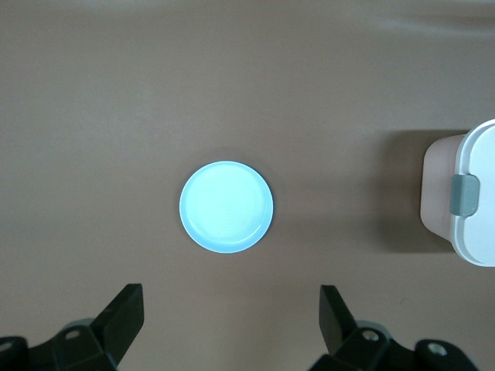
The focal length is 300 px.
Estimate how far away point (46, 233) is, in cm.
61.3
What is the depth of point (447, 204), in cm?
51.0
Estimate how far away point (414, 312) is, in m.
0.653
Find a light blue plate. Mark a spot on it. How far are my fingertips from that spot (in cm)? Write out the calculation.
Where the fingertips would meet: at (231, 302), depth ≈ 16.4 cm
Light blue plate: at (226, 206), depth ≈ 61.0 cm
Forward = object depth − fingertip depth = 61.0 − 16.4 = 44.6 cm
Right of the fingertips ≈ -3.8 cm
Down from the fingertips ≈ -2.6 cm
Straight-line distance = √(forward² + right² + down²) = √(44.6² + (-3.8)² + (-2.6)²) = 44.8 cm
